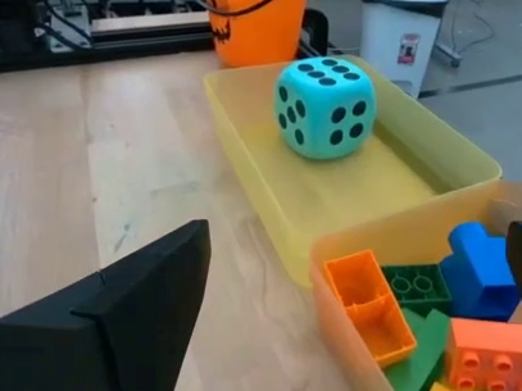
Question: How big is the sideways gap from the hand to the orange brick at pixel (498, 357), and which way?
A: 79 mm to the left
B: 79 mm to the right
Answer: B: 79 mm to the right

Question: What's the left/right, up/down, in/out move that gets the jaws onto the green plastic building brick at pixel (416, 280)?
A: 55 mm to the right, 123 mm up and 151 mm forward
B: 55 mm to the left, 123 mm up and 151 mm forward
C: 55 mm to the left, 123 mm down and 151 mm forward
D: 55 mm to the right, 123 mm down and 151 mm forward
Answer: D: 55 mm to the right, 123 mm down and 151 mm forward

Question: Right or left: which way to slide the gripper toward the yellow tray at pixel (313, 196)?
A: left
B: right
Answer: A: left

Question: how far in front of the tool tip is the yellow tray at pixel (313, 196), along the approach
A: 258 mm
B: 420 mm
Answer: A: 258 mm

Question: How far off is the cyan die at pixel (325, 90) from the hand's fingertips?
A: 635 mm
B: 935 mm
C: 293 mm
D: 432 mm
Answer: C: 293 mm

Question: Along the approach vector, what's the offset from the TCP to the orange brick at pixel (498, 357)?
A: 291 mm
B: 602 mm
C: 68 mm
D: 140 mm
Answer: C: 68 mm

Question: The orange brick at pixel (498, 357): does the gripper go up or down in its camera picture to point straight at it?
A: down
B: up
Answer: A: down

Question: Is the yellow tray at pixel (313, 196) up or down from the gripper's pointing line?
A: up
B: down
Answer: B: down

